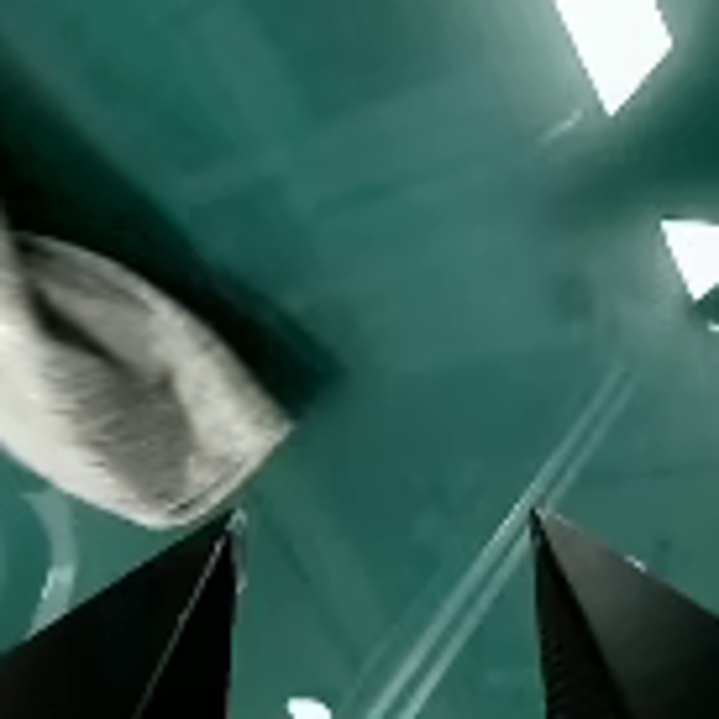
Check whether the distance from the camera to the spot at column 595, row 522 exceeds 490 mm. no
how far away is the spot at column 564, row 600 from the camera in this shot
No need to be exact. About 144 mm.
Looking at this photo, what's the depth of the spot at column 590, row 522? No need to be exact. Maybe 218 mm.
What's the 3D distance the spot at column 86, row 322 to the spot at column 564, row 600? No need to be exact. 131 mm or so.
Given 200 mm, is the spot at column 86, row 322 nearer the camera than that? no
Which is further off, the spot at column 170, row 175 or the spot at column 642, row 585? I think the spot at column 170, row 175.
